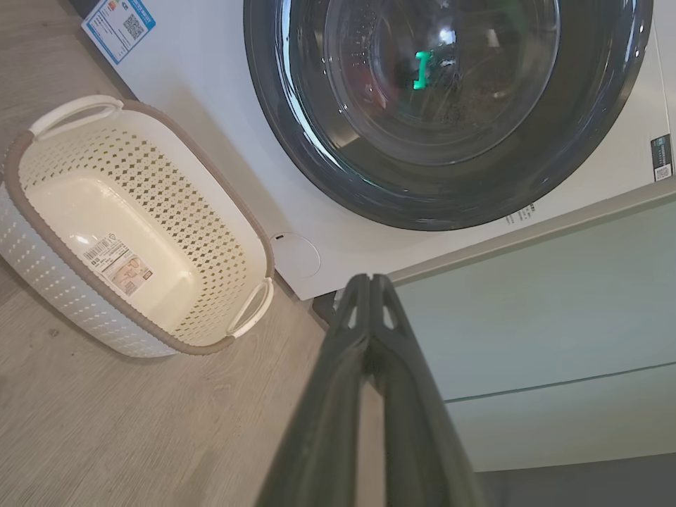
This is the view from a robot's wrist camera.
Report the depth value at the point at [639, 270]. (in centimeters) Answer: ~52.6 cm.
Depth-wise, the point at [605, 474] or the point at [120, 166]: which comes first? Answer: The point at [120, 166].
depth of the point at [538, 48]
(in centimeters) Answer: ~39.2 cm.
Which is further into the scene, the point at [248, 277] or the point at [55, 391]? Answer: The point at [248, 277].
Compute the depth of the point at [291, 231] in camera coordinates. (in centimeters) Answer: ~67.6 cm.
